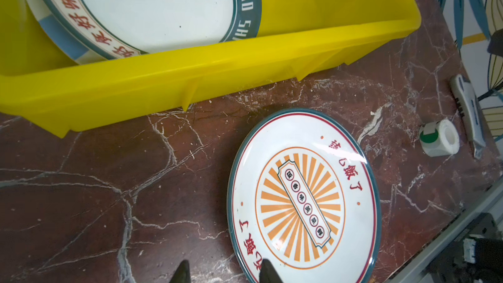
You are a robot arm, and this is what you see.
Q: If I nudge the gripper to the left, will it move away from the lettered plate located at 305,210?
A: Yes.
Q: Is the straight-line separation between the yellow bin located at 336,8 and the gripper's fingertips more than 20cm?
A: Yes.
